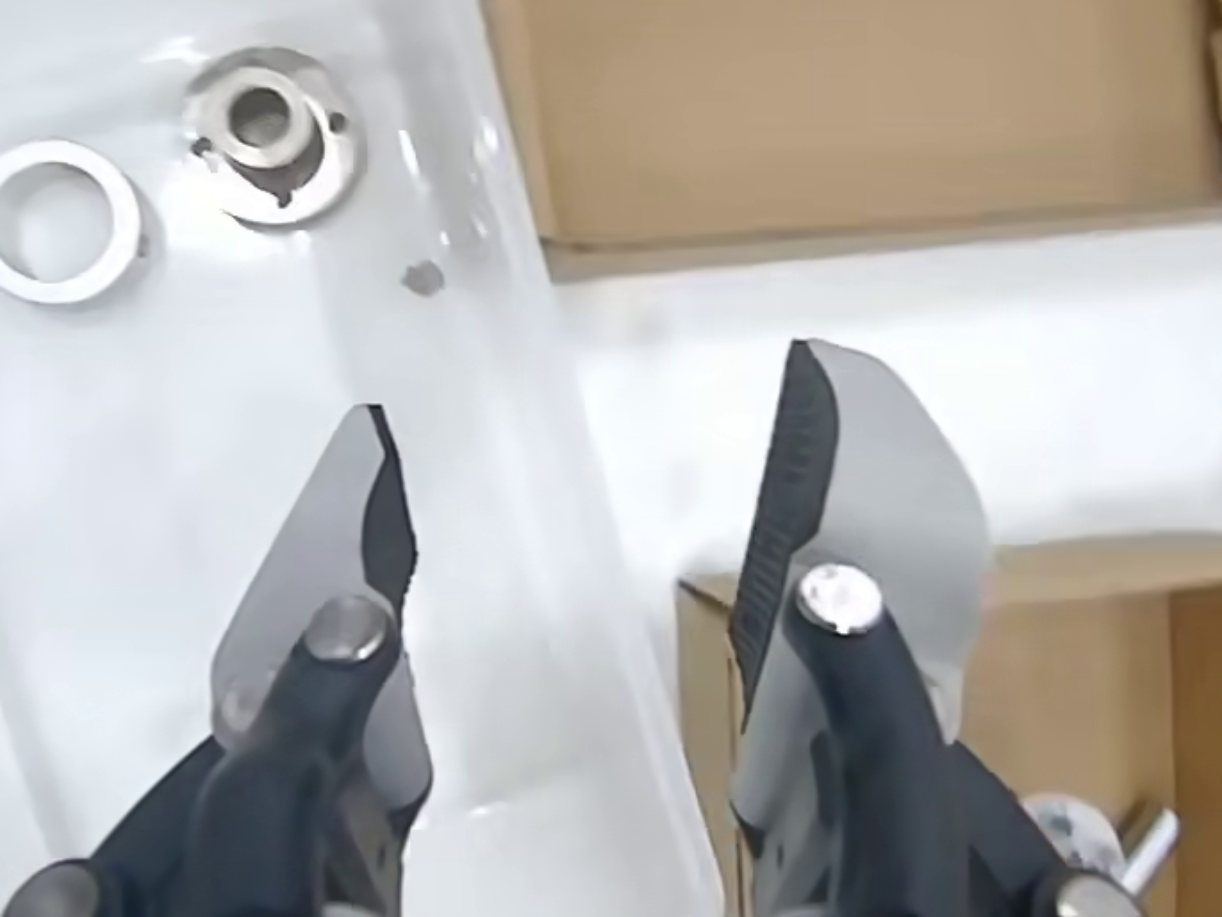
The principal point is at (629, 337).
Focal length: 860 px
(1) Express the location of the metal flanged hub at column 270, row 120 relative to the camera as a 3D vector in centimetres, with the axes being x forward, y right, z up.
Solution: (27.7, -11.1, 8.1)
